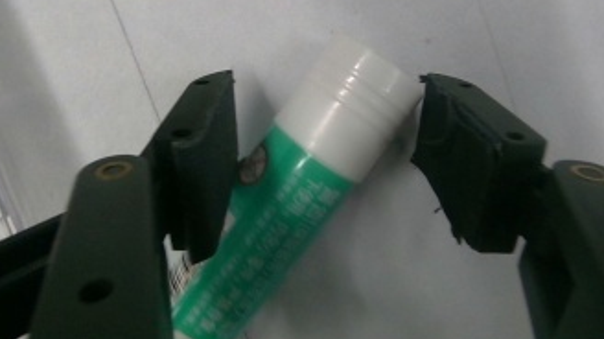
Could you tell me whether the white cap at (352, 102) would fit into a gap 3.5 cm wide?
yes

